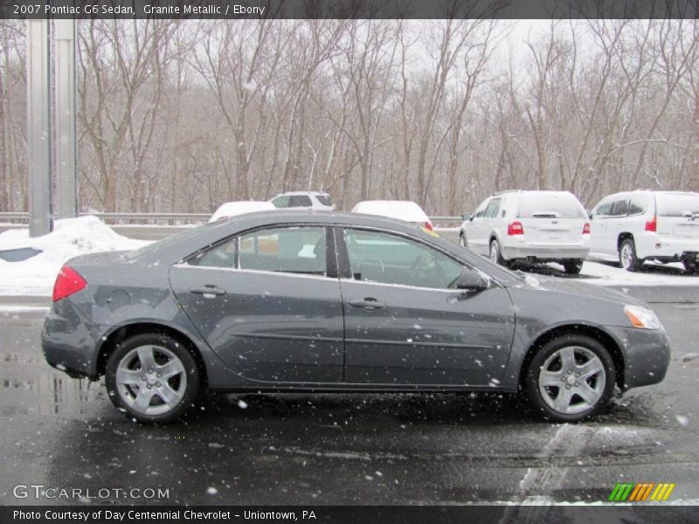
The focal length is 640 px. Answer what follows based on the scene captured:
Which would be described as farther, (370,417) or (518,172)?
(518,172)

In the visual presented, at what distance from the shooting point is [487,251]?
14227mm

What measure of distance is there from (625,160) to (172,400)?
57.7 m

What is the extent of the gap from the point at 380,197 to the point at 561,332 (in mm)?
55756

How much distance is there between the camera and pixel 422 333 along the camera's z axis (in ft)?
14.1

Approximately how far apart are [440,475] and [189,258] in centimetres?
222

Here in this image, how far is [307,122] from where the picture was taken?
4238 cm

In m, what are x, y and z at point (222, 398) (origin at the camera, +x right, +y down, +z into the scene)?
(-0.99, 1.07, 4.96)

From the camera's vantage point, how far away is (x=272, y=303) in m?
4.30

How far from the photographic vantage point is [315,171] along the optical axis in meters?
48.6

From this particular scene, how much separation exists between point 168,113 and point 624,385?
42868 mm

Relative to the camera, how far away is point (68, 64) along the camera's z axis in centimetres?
1464

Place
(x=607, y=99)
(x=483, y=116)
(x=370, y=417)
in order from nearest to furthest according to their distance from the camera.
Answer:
(x=370, y=417)
(x=607, y=99)
(x=483, y=116)

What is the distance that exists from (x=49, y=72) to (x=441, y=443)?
12806mm

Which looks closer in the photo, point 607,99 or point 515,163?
point 607,99

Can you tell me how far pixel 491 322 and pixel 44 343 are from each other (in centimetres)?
312

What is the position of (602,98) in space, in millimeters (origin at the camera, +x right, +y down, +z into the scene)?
(15491, -10033, 38906)

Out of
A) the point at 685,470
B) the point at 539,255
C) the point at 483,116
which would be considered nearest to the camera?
the point at 685,470

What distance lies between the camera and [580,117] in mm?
40688

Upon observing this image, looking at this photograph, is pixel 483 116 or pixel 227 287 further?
pixel 483 116

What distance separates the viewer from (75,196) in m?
15.1

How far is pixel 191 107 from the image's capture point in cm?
4522

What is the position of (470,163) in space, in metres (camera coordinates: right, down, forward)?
(11.41, -9.27, 59.91)
